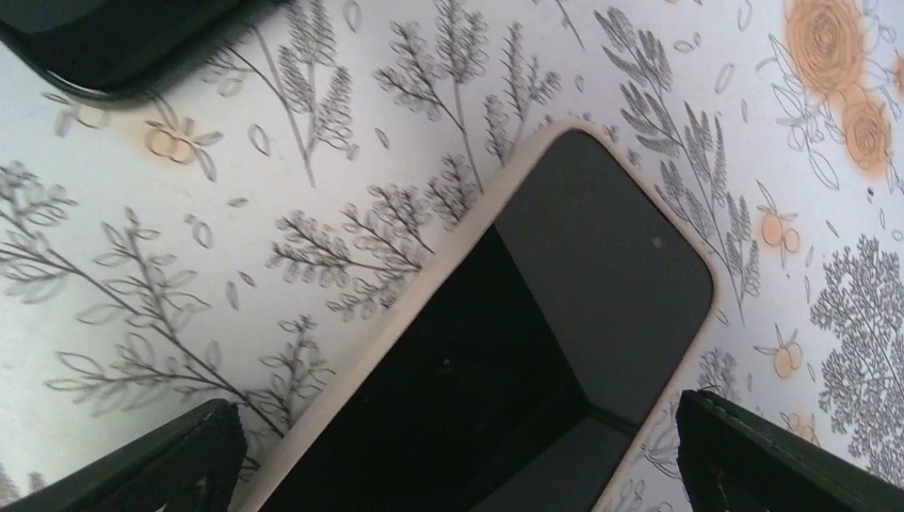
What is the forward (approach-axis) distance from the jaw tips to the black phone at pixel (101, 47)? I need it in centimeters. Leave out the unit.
1.9
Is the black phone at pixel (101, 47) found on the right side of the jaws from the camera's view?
Nope.
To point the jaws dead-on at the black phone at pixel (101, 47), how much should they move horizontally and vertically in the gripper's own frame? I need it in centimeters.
6.7 left / 7.1 up
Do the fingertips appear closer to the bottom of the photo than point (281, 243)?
Yep.
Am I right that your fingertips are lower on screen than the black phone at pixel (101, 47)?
Yep.
